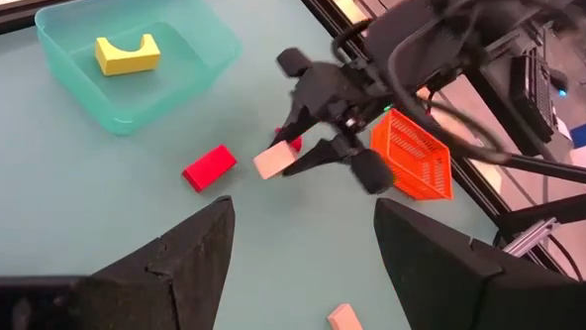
(1) The gripper tips — how far from the red block at x=216, y=163?
Solution: 11.0 inches
